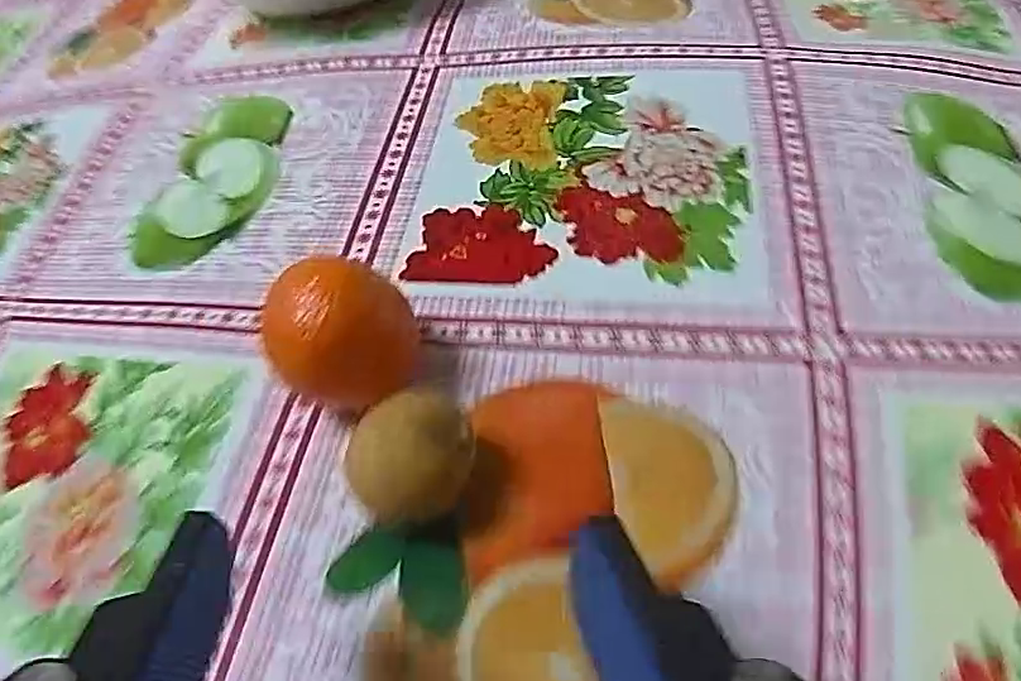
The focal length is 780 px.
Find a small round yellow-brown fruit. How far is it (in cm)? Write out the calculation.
Position in the image: (411, 455)
Opposite edges: (348, 488), (471, 430)
Apparent size = √((471 - 348)² + (488 - 430)²) = 136 px
Real size ≈ 2.7 cm
Depth = focal length · real size / apparent size = 780 · 2.7 / 136 = 15.5 cm
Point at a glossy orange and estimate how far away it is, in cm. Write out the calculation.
Position in the image: (339, 332)
Opposite edges: (269, 367), (407, 298)
Apparent size = √((407 - 269)² + (367 - 298)²) = 154 px
Real size ≈ 3.4 cm
Depth = focal length · real size / apparent size = 780 · 3.4 / 154 = 17.2 cm
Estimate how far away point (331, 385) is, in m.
0.17
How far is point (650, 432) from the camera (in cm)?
16.1
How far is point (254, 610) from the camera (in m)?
0.15
